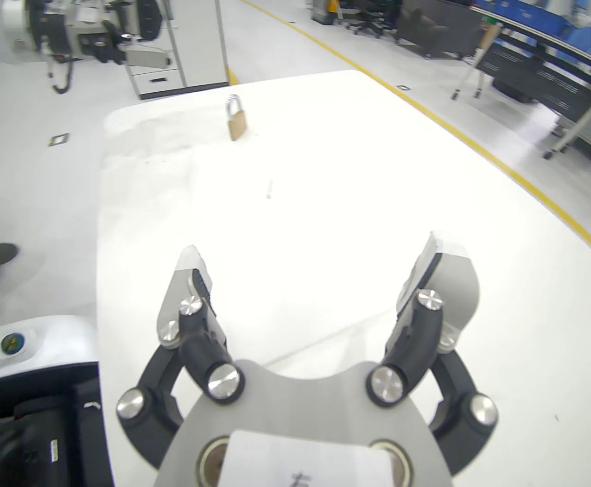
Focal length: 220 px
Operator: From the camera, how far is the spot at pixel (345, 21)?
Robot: approx. 132 in
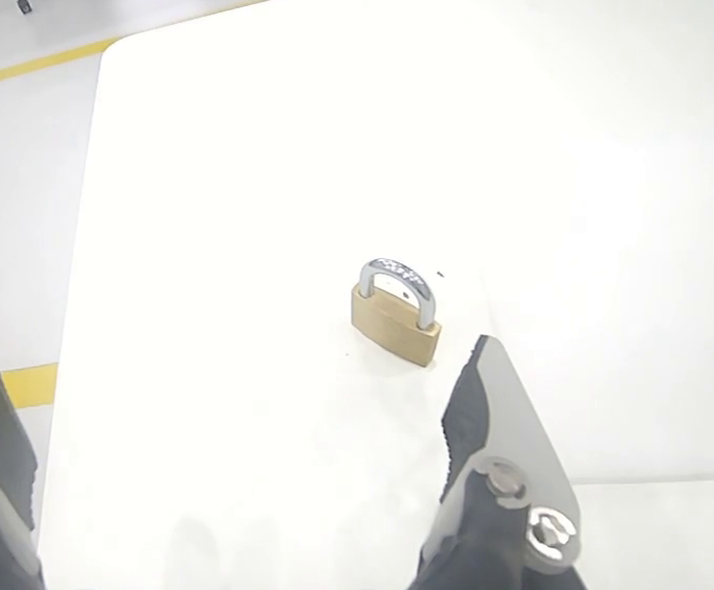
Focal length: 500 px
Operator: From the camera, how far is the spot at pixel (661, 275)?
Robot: approx. 11 in
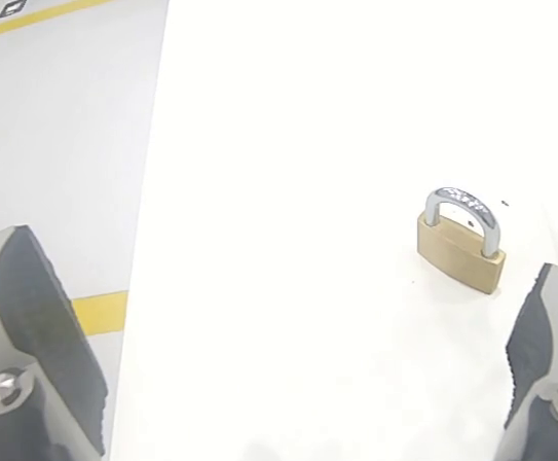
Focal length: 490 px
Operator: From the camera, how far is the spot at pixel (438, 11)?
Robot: approx. 14 in
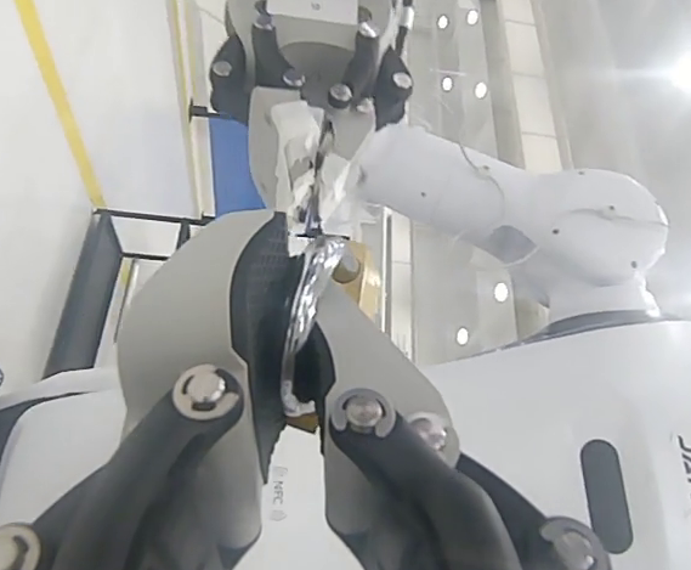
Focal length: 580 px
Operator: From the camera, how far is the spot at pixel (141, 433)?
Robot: approx. 3 in
